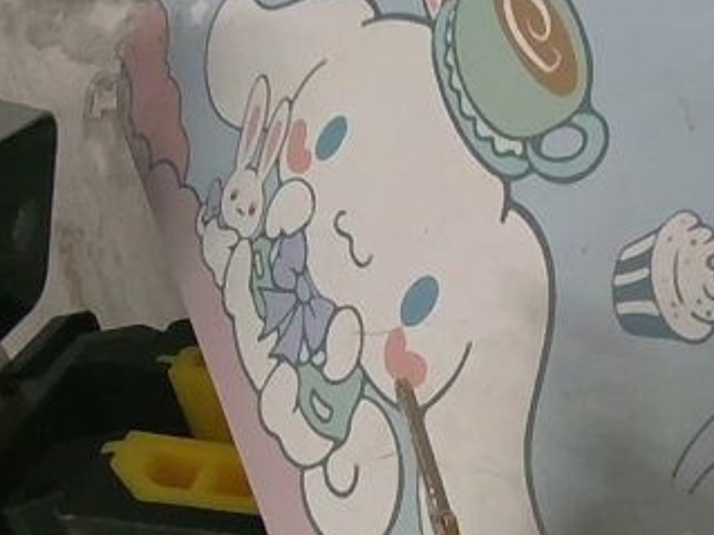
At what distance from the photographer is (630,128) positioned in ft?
0.338

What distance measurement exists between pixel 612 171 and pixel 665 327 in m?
0.021

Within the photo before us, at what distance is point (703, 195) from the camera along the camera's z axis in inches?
3.73

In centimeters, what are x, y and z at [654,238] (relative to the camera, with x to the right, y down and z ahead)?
(3.5, -0.3, 9.9)

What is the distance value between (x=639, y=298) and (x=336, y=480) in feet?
0.177

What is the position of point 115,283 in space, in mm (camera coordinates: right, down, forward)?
(-90, 6, 342)

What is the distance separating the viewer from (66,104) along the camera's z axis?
40.1cm

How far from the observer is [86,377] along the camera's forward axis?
17.7 centimetres

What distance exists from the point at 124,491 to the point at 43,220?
0.049m

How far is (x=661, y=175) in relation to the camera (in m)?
0.099

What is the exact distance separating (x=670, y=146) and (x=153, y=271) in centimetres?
24.9

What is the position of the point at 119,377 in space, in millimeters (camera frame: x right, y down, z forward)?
(-46, 21, 177)

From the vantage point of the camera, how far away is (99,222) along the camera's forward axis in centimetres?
36.0

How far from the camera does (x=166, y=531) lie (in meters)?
0.143

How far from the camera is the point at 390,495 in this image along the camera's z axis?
0.119 metres

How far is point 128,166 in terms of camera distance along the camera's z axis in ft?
1.146
